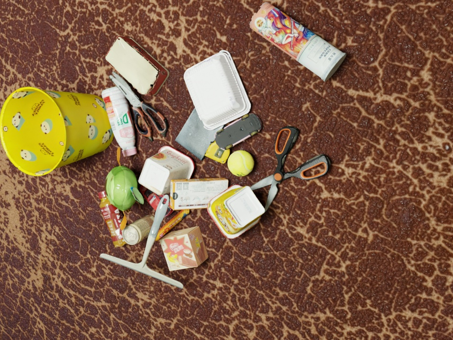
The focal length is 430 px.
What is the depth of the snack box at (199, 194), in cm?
112.3
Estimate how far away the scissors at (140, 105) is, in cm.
119.7
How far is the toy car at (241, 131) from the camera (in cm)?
108.3
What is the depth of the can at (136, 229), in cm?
123.8
